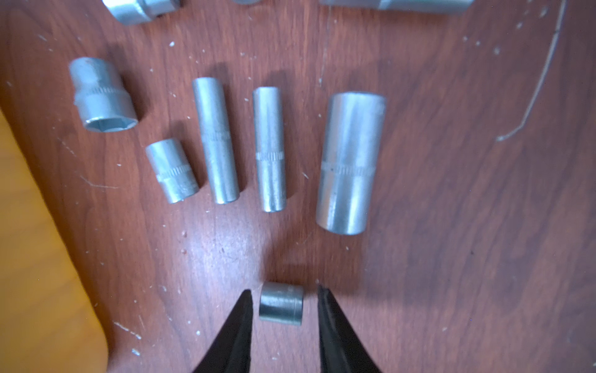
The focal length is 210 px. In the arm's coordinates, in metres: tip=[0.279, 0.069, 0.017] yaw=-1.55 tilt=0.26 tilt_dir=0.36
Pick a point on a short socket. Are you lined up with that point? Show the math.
Short socket: at (281, 304)
Where the gripper would land: (290, 303)
Error right in the picture ≈ -0.004 m
Error up in the picture ≈ 0.000 m
Picture right, in the arm's axes = (cos(yaw), sin(yaw)) = (cos(-1.55), sin(-1.55)) = (0.021, -1.000)
Picture up, in the arm's axes = (-sin(yaw), cos(yaw)) = (1.000, 0.021)
Move = error right * picture right + error up * picture up = -0.004 * (0.021, -1.000) + 0.000 * (1.000, 0.021) = (0.000, 0.004) m
Target = tip + move = (0.279, 0.069) + (0.000, 0.004) = (0.279, 0.073) m
Length of the move = sqrt(0.000^2 + 0.004^2) = 0.004 m
Lined up (within 0.02 m)? 0.004 < 0.02, so yes
